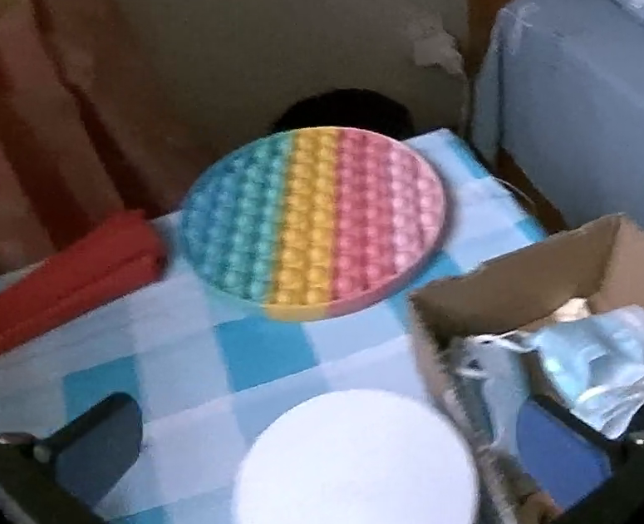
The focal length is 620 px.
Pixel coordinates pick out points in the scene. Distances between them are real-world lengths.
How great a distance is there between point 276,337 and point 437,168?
199 millimetres

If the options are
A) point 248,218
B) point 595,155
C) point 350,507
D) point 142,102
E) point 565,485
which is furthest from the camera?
point 142,102

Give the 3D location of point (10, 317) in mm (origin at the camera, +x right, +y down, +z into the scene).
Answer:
(-228, 41, 411)

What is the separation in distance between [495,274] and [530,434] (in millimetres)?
192

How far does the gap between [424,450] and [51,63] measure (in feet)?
1.726

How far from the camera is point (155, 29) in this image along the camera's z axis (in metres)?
1.031

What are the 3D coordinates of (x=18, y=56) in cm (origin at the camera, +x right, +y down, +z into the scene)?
(-29.0, -19.4, 51.8)

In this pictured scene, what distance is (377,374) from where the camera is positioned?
360 millimetres

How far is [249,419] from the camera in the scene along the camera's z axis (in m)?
0.350

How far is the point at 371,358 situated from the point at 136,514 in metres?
0.166

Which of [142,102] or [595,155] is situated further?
[142,102]

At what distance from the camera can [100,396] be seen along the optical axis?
1.225ft

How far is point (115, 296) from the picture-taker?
1.410 ft

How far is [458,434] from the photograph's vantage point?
0.248m

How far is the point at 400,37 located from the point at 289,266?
2.991 ft

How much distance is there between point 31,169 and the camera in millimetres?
575

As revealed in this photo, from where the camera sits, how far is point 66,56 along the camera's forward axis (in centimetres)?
66.4

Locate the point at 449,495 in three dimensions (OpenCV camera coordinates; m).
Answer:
(0.050, 0.093, 0.230)

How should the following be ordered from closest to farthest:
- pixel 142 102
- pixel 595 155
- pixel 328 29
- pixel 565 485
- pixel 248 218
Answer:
pixel 565 485
pixel 248 218
pixel 595 155
pixel 142 102
pixel 328 29

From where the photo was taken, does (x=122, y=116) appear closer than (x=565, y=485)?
No

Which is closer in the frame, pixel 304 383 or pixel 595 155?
pixel 304 383

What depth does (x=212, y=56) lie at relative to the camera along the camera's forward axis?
1.098 m

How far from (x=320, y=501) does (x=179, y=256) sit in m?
0.262
